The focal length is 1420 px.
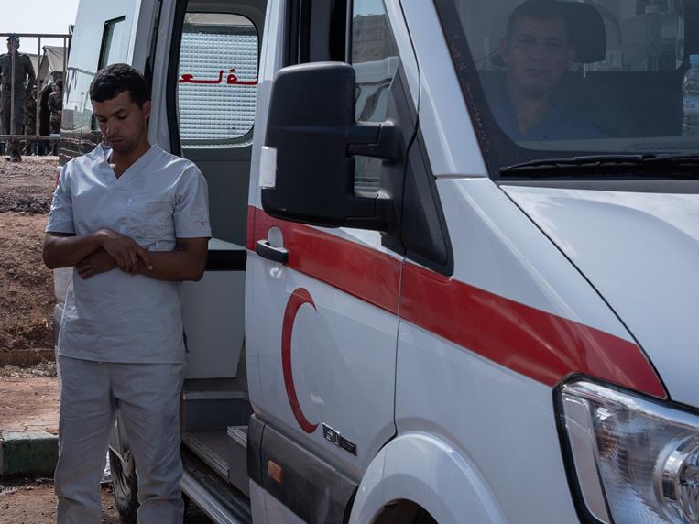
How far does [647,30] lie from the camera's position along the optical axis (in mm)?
3569

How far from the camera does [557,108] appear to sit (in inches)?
132

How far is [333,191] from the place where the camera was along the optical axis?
3.36 meters

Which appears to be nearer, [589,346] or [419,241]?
[589,346]

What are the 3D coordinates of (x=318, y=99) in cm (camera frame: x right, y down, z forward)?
(-7, -38, 336)

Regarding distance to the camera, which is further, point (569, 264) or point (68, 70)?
point (68, 70)

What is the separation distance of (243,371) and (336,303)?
2111mm

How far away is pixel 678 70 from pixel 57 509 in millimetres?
2861

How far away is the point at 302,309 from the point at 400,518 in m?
0.82

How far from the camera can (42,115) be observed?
15.2 meters

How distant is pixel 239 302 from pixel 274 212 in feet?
7.13

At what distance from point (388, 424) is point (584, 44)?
1.02m

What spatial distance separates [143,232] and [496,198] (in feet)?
6.89

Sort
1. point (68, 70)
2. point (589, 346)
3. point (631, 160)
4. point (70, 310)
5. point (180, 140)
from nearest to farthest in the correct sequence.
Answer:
point (589, 346) → point (631, 160) → point (70, 310) → point (180, 140) → point (68, 70)

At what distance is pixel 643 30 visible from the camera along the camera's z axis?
11.7 ft

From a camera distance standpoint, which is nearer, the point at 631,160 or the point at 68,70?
the point at 631,160

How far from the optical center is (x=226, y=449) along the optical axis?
5334 millimetres

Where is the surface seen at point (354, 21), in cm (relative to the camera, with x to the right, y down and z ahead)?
(1, -67, 398)

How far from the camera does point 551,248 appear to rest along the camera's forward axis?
9.39ft

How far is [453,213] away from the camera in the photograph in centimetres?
316

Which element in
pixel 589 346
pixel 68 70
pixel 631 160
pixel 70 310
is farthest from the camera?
pixel 68 70

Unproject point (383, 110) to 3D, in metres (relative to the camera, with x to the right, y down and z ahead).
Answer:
(0.09, -0.39, 3.71)

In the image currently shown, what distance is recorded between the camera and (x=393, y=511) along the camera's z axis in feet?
11.3
